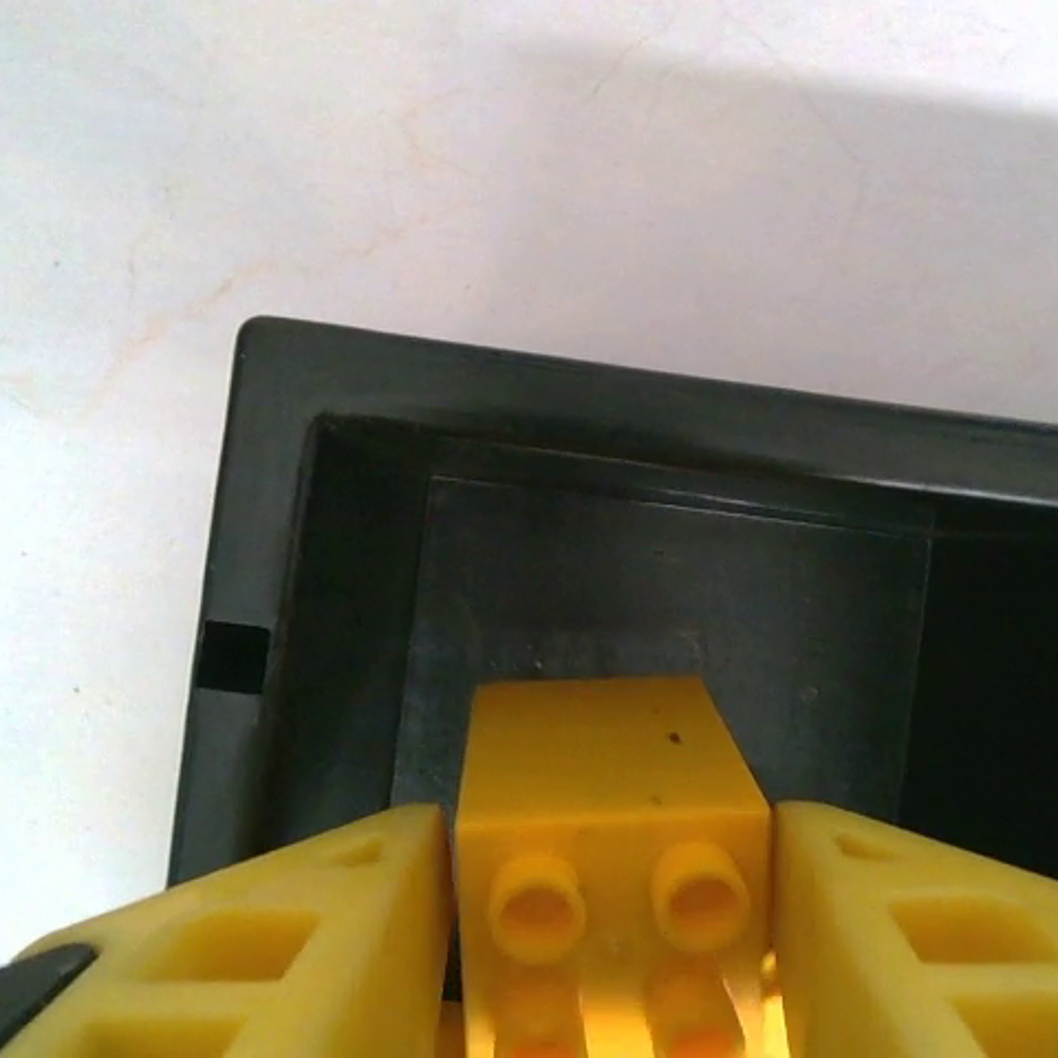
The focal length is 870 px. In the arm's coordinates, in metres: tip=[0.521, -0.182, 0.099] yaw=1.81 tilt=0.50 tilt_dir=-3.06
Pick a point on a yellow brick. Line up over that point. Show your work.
Yellow brick: at (594, 761)
Spot straight below the gripper: (608, 850)
Error right in the image ≈ -0.003 m
Error up in the image ≈ 0.010 m
Image right, in the arm's axes = (cos(yaw), sin(yaw)) = (cos(1.81), sin(1.81)) = (-0.237, 0.972)
Image up, in the arm's axes = (-sin(yaw), cos(yaw)) = (-0.972, -0.237)
Move = error right · image right + error up · image up = -0.003 · (-0.237, 0.972) + 0.010 · (-0.972, -0.237) = (-0.009, -0.005) m
New position = tip + move = (0.521, -0.182) + (-0.009, -0.005) = (0.512, -0.187) m
Length of the move = √((-0.009)² + (-0.005)²) = 0.010 m
Lined up already (within 0.02 m)? 0.010 < 0.02, so yes
